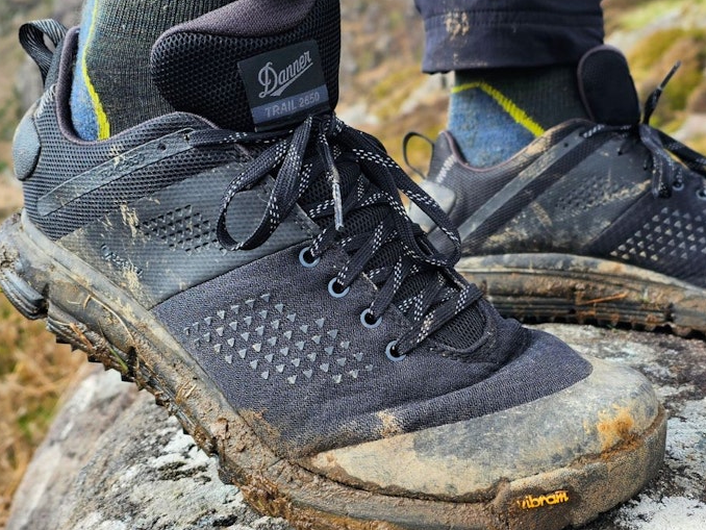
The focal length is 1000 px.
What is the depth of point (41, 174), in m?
0.47
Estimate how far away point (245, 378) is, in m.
0.43
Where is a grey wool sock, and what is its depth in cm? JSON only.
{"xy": [146, 9], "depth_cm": 44.9}
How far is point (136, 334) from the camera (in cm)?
45.2
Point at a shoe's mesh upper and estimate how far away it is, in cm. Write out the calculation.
Pixel: (272, 276)
Edges: (43, 101), (474, 415)
Size in the image = √((474 - 43)² + (415 - 101)²) = 533 px
True size ≈ 23.3 cm
Distance = focal length · true size / size in the image = 1000 · 23.3 / 533 = 43.7 cm
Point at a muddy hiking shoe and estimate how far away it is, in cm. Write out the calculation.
Pixel: (305, 302)
Edges: (21, 41), (579, 523)
Size in the image = √((579 - 21)² + (523 - 41)²) = 737 px
True size ≈ 32.0 cm
Distance = focal length · true size / size in the image = 1000 · 32.0 / 737 = 43.4 cm
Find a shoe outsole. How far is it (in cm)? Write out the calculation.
Pixel: (276, 475)
Edges: (2, 289), (591, 520)
Size in the image = √((591 - 2)² + (520 - 289)²) = 633 px
True size ≈ 26.0 cm
Distance = focal length · true size / size in the image = 1000 · 26.0 / 633 = 41.1 cm
